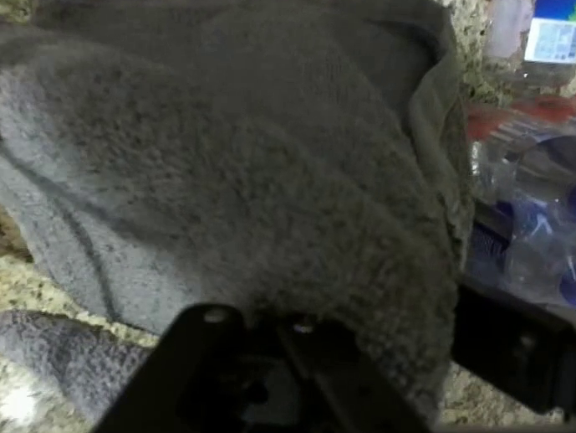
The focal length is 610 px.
Would you say point (377, 154) or point (558, 127) is farther from the camera? Tell me briefly. Point (558, 127) is the farther one.
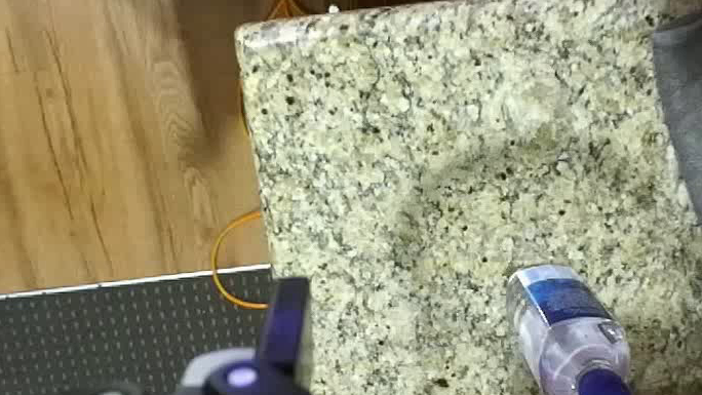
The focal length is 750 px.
Would you say point (449, 100) or point (74, 373) is farther from the camera? Tell me briefly. Point (74, 373) is the farther one.
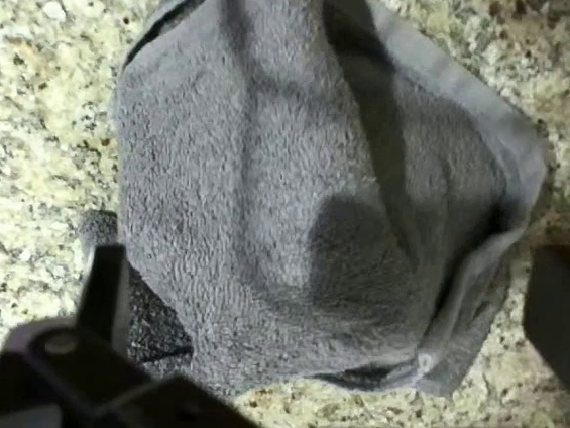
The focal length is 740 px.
Would you say point (305, 138) or point (500, 211) is farther from the camera? Tell me briefly. Point (500, 211) is the farther one.
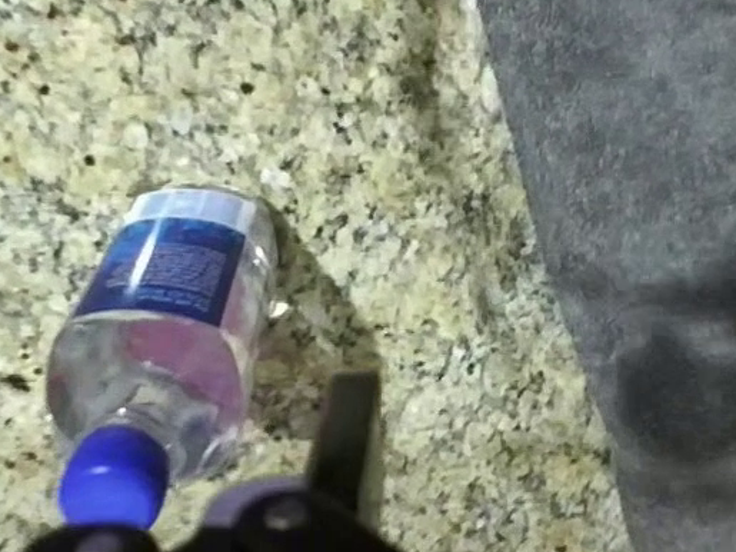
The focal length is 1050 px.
Would you say the grey towel at (685, 170) or the blue-capped bottle at (160, 342) is farther from the camera? Tell me briefly. The grey towel is the farther one.
